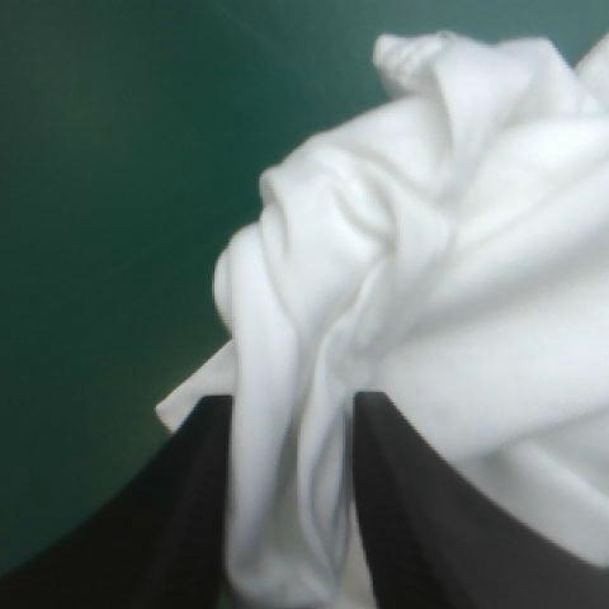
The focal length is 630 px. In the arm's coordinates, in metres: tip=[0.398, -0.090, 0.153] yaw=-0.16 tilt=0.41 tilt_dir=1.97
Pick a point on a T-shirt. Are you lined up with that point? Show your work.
T-shirt: pixel (497, 254)
Spot straight below the gripper: (297, 438)
Error right in the picture ≈ 0.039 m
Error up in the picture ≈ 0.035 m
Picture right, in the arm's axes = (cos(yaw), sin(yaw)) = (cos(-0.16), sin(-0.16)) = (0.987, -0.159)
Picture up, in the arm's axes = (-sin(yaw), cos(yaw)) = (0.159, 0.987)
Move = error right × picture right + error up × picture up = 0.039 × (0.987, -0.159) + 0.035 × (0.159, 0.987) = (0.044, 0.028) m
Target = tip + move = (0.398, -0.090) + (0.044, 0.028) = (0.442, -0.062) m
Distance to move = √(0.044² + 0.028²) = 0.052 m
Lined up (within 0.02 m)? 0.052 ≥ 0.02, so no
